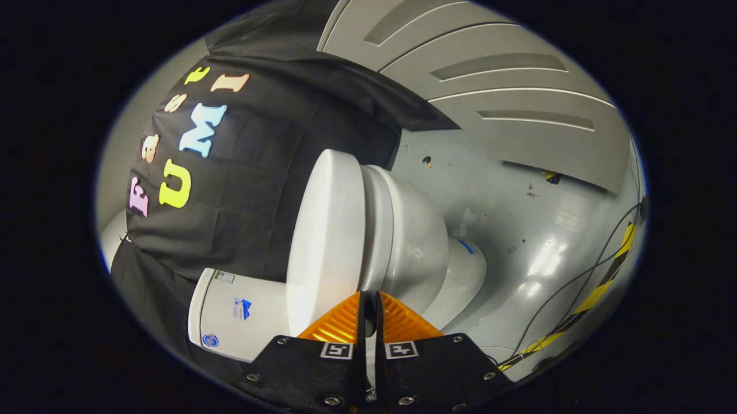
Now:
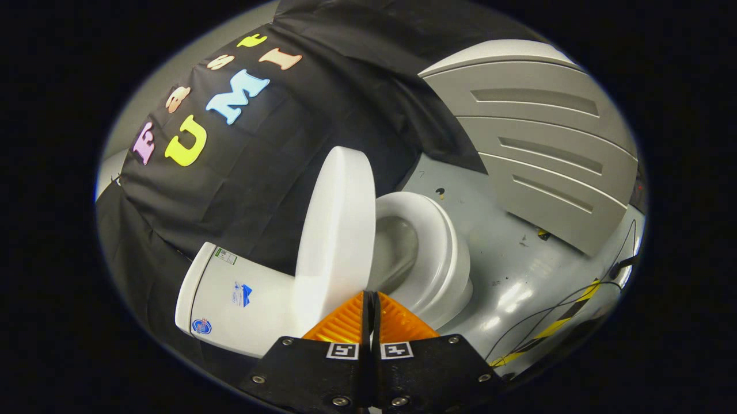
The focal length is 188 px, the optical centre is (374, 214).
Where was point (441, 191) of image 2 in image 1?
[427, 159]
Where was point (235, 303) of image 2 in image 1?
[237, 317]
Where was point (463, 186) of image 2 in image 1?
[448, 147]
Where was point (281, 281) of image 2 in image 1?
[278, 291]
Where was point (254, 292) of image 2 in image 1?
[253, 305]
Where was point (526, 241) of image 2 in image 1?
[534, 189]
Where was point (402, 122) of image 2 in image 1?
[368, 104]
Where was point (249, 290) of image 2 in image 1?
[248, 303]
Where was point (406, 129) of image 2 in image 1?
[375, 110]
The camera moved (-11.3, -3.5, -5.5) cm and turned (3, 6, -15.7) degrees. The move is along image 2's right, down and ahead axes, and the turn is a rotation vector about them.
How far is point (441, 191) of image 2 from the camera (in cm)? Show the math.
In image 1: (427, 159)
Lens distortion: too large to triangulate
Depth ≈ 92.0 cm
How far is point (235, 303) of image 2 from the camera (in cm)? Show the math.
In image 1: (237, 317)
Lens distortion: too large to triangulate
Depth ≈ 29.8 cm
